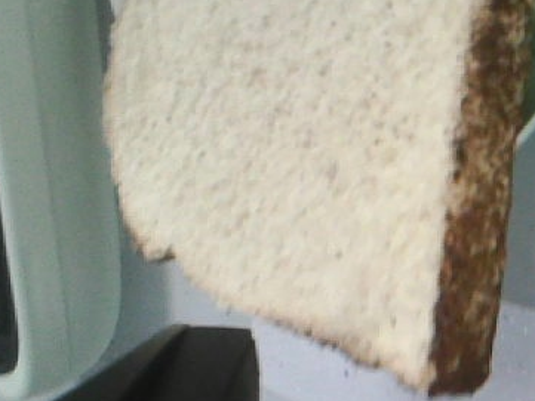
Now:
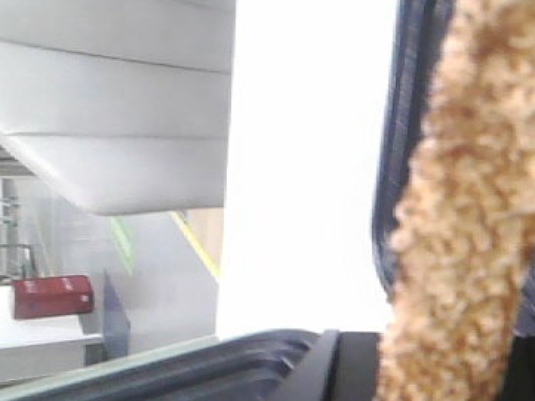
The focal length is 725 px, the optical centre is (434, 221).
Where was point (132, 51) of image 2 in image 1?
out of view
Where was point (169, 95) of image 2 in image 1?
out of view
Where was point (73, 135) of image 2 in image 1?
out of view
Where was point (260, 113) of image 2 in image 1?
out of view
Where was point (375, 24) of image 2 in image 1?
out of view
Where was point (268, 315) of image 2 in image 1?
out of view
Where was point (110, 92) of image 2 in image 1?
out of view
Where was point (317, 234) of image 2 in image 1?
out of view
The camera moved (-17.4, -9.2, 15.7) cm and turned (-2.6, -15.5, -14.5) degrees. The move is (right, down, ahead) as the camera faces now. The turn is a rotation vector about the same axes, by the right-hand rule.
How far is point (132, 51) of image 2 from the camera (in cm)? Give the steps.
Match in image 1: out of view, so can't triangulate
Depth ≈ 123.8 cm
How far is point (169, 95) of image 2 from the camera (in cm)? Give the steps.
Match in image 1: out of view, so can't triangulate
Depth ≈ 128.2 cm
